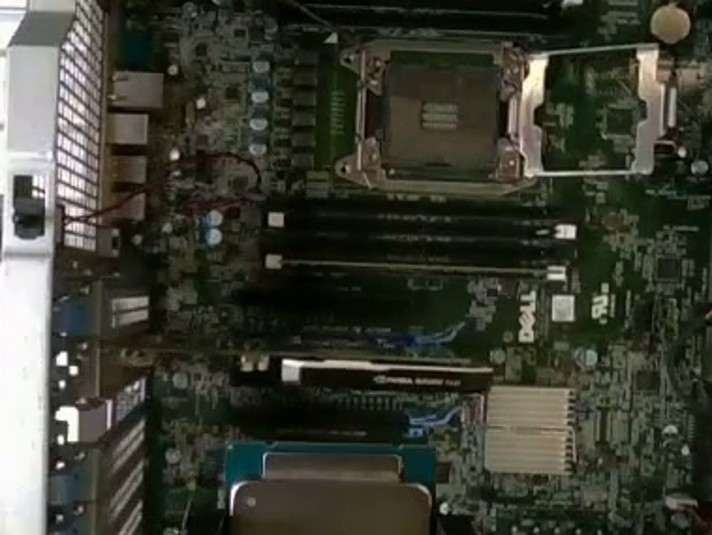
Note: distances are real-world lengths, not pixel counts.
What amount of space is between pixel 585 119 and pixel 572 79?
2.1cm

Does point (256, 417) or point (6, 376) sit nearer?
point (6, 376)

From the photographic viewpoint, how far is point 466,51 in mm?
391

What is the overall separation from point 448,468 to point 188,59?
0.817ft

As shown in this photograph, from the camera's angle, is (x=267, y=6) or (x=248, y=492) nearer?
(x=248, y=492)

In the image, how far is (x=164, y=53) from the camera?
0.375 m

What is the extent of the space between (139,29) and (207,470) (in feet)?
0.744

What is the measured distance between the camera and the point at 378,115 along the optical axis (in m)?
0.385

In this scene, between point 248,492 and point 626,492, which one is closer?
point 248,492

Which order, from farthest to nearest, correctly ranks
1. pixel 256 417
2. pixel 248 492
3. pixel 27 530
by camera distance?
pixel 256 417
pixel 27 530
pixel 248 492

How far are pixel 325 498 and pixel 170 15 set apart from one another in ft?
0.974

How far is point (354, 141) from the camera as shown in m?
0.384

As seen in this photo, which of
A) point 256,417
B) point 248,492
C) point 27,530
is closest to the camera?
point 248,492

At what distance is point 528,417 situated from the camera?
0.387m

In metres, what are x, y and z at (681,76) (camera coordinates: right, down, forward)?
(0.165, -0.097, 0.405)

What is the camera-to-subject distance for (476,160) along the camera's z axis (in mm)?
389

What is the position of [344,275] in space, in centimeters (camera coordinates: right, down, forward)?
(-0.7, 0.4, 38.1)

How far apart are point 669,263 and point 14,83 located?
1.070ft

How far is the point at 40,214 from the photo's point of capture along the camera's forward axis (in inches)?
8.79

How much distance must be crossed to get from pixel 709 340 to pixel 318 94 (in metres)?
0.246

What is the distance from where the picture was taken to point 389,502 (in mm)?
155

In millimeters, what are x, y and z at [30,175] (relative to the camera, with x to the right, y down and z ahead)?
(-101, -29, 223)

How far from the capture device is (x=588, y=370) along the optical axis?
39.7 centimetres
